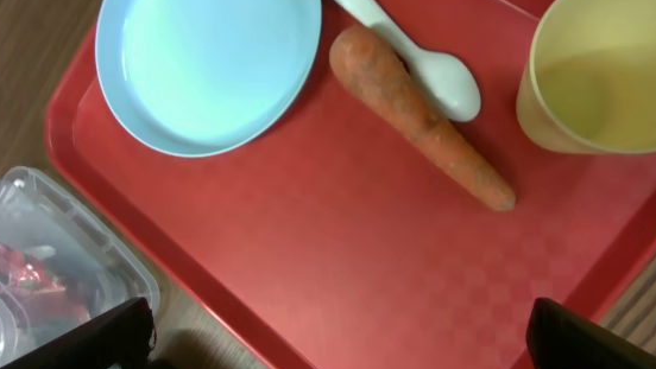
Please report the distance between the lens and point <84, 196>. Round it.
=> Roughly 12 inches
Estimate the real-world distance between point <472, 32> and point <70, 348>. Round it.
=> Roughly 10 inches
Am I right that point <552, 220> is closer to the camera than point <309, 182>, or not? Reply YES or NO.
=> YES
